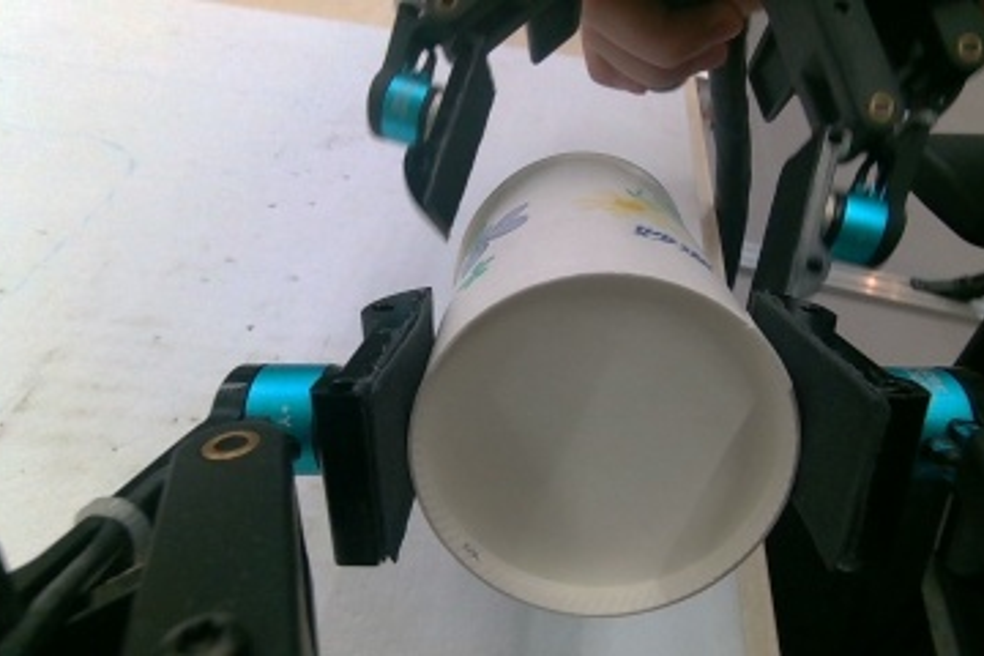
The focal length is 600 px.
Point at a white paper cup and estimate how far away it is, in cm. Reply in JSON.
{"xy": [605, 422], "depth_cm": 8.0}
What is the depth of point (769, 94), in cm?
16.8
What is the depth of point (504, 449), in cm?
8.1
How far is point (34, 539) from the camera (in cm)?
18.5
